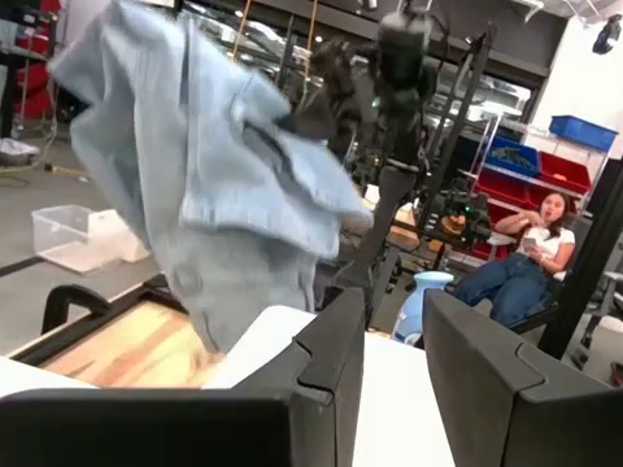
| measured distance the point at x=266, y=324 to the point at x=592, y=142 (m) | 4.19 |
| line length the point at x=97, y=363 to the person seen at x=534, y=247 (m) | 2.69 |
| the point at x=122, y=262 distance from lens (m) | 2.63 |
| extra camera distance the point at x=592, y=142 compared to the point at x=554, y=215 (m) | 0.94 |
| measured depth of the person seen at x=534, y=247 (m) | 2.63 |
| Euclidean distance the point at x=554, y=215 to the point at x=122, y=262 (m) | 2.75 |
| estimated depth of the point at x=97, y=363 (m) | 0.61 |
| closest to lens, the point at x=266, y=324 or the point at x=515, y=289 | point at x=266, y=324 |
